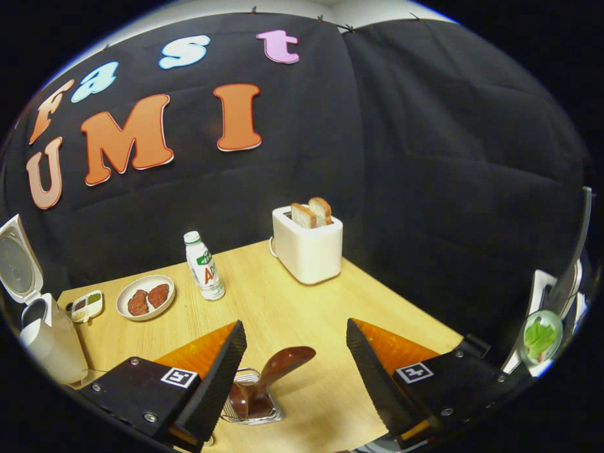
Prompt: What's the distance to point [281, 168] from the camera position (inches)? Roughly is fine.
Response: 31 inches

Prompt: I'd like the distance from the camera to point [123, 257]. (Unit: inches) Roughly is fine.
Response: 23 inches

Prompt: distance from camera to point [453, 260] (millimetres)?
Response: 604 millimetres

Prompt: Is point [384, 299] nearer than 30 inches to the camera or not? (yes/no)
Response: yes

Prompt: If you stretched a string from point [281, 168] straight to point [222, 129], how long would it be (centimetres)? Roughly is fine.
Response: 29 centimetres

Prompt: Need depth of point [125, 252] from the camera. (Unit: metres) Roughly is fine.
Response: 0.58 metres

